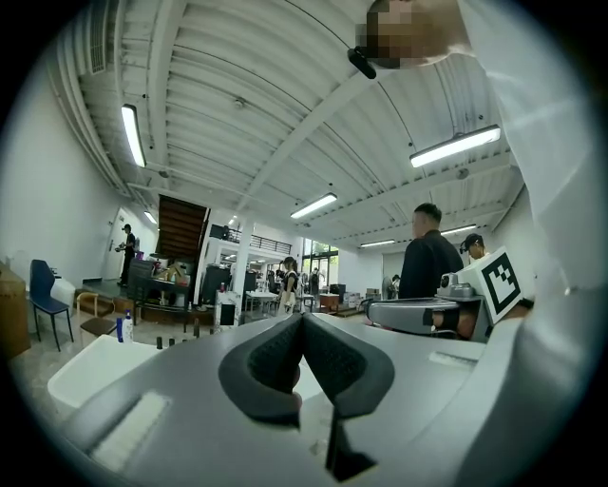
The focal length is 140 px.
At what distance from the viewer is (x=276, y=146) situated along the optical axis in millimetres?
1674

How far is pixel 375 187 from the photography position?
2.35 m

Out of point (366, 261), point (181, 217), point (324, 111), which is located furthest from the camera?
point (366, 261)

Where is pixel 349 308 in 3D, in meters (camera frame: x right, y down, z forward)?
(1.784, 2.596, 5.211)

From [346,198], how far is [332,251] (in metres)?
2.77

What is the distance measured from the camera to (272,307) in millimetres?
3510

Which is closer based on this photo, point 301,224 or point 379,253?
point 301,224

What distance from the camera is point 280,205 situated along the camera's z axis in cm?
325.5

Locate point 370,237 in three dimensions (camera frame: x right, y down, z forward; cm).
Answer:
(224.7, -18.6, 460.2)

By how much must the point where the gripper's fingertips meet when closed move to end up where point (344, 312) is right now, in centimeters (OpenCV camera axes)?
(148.6, 251.6, 476.0)

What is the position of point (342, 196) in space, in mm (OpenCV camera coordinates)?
(773, -928, 2734)

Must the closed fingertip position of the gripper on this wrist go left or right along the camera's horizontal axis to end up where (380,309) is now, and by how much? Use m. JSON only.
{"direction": "right", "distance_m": 0.073}

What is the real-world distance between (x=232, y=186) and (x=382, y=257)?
5.96 metres

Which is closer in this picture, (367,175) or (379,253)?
(367,175)

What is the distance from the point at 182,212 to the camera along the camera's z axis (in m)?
3.07

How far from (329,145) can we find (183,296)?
11.719 ft

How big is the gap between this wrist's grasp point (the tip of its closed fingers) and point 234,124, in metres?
2.06

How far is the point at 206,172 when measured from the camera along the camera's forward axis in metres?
2.12

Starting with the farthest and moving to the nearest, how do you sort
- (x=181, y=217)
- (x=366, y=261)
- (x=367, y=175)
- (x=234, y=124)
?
(x=366, y=261) > (x=181, y=217) > (x=367, y=175) > (x=234, y=124)

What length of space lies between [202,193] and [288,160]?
83.85 inches

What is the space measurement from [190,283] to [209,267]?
63.4 centimetres

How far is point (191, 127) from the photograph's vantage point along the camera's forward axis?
4.052ft

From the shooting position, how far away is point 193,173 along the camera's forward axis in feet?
6.88

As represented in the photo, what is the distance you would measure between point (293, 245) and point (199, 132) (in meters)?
4.04

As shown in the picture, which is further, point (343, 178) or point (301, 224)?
point (301, 224)

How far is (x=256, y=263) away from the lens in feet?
14.37

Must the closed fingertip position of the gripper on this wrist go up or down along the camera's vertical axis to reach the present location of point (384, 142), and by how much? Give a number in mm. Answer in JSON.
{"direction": "up", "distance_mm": 1314}
